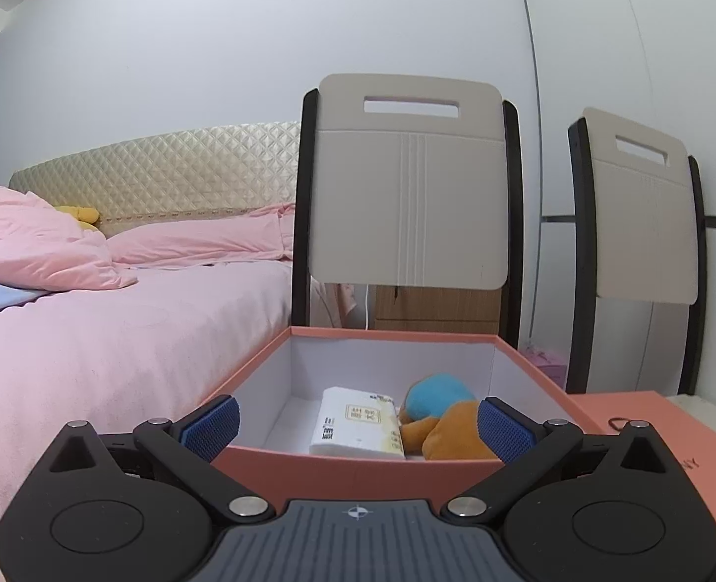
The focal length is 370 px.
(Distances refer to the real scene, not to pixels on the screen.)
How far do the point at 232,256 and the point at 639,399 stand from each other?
927mm

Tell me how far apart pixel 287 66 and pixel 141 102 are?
687mm

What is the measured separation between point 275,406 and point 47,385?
1.035ft

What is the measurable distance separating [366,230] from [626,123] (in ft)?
1.756

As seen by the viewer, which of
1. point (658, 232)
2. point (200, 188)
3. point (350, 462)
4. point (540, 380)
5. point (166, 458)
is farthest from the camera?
point (200, 188)

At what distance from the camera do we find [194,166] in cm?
125.3

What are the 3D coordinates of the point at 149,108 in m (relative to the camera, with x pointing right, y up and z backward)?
(-0.915, 0.818, -1.306)

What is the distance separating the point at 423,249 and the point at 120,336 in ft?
1.333

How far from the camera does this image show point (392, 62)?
4.235 ft

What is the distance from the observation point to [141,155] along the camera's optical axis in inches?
49.04

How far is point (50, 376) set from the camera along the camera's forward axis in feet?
0.552

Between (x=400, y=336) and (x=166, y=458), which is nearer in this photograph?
(x=166, y=458)

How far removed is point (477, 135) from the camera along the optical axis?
1.696ft

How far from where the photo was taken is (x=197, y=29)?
4.163ft

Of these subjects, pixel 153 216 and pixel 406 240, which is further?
pixel 153 216

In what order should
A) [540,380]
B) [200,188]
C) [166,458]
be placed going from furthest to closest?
[200,188] → [540,380] → [166,458]

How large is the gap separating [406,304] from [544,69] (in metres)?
1.191

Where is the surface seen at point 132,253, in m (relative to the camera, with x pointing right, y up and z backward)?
(-0.623, 0.110, -0.891)

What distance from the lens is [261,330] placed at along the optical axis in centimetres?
43.8

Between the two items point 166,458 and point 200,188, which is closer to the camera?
point 166,458

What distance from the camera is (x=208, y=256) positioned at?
906 mm

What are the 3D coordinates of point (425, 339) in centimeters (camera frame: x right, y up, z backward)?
(9.4, -6.8, -51.4)

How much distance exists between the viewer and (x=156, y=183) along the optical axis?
125.1cm
